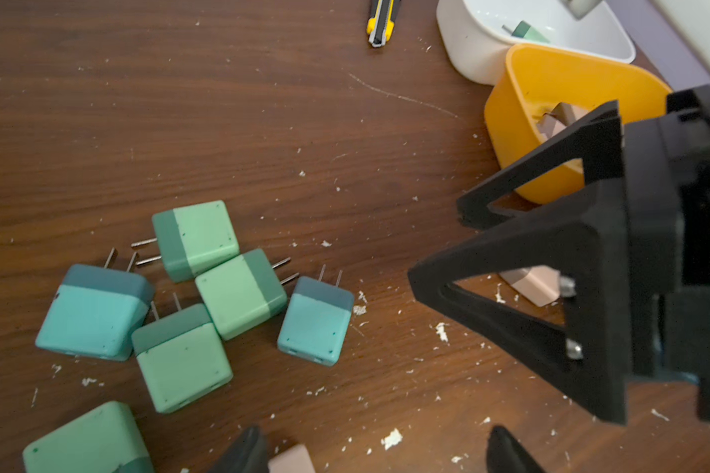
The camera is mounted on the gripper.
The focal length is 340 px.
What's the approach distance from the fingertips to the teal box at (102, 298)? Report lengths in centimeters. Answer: 9.7
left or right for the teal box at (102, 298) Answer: left
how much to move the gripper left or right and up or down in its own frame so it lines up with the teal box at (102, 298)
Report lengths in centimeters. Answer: left by 15.5 / down by 2.7
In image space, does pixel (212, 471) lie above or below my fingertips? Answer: below
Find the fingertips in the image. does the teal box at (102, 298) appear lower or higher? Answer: higher
